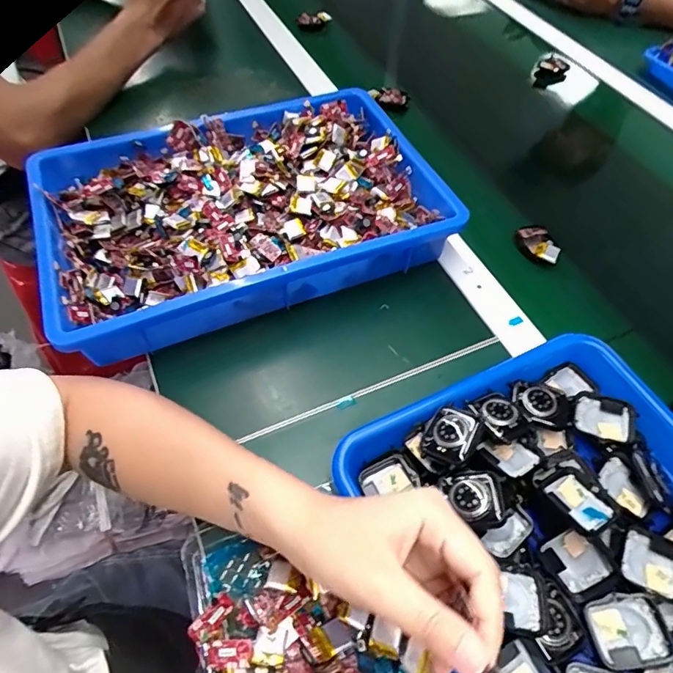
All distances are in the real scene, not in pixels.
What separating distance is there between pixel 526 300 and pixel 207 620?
1586mm

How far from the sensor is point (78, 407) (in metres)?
0.332

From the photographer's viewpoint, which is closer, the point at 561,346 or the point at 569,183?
the point at 561,346

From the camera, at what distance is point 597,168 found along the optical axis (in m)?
1.405

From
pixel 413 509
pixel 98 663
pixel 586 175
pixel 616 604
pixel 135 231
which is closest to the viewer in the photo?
pixel 413 509

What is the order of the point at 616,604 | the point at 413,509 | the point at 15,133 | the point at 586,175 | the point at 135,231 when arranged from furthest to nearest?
1. the point at 586,175
2. the point at 15,133
3. the point at 135,231
4. the point at 616,604
5. the point at 413,509

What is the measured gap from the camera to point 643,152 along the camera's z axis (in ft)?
4.305

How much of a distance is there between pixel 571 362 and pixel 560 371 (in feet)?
0.036

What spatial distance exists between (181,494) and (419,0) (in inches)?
55.41

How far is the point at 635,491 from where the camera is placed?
32.7 cm

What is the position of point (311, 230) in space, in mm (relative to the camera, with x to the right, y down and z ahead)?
(-25, -105, 466)

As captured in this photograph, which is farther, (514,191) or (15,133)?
(514,191)

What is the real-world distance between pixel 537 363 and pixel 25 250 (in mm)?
910

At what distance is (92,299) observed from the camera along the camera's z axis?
0.427 m

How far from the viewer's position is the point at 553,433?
35.3 cm

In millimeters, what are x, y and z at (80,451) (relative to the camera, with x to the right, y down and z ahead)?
(-174, 78, 320)

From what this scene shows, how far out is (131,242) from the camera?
19.22 inches

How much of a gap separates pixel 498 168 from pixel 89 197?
1301mm

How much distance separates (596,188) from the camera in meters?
1.437

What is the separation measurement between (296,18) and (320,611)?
0.858 metres

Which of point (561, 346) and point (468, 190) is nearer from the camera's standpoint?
point (561, 346)

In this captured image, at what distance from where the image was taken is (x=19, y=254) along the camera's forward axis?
89.0 centimetres

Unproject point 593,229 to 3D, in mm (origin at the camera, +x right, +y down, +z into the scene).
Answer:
(814, -338, 1495)
